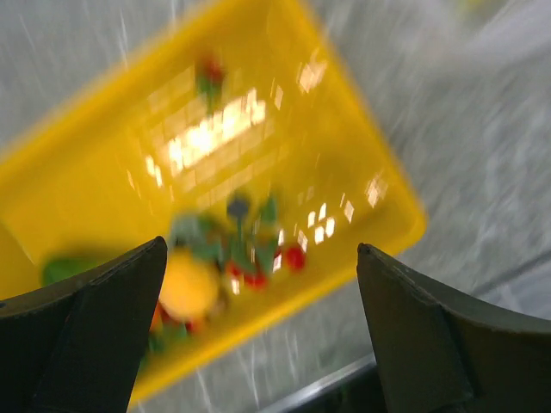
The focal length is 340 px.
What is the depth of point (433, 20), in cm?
30.2
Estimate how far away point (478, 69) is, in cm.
30.9
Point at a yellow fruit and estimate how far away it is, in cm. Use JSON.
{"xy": [189, 284], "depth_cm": 30.0}
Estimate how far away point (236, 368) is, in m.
0.38
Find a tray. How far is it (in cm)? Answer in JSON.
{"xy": [362, 163], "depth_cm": 32.4}
